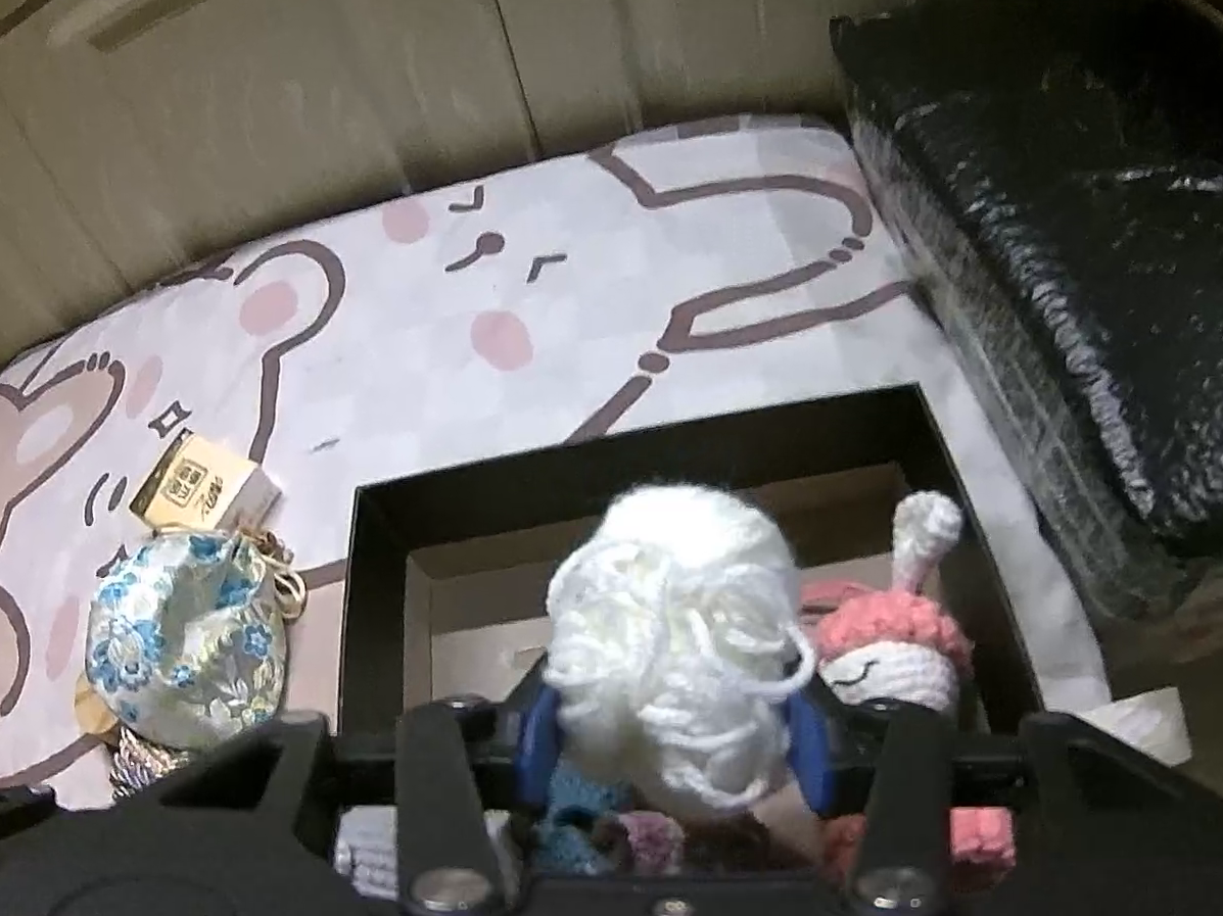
**More than 2 cm wide: is that true of the white yarn ball near [680, 652]?
(A) Yes (B) No**
A

**Do you think the white yarn ball near [680, 652] or the pink crochet bunny near [888, 643] is closer to the camera?
(A) the white yarn ball (B) the pink crochet bunny**
A

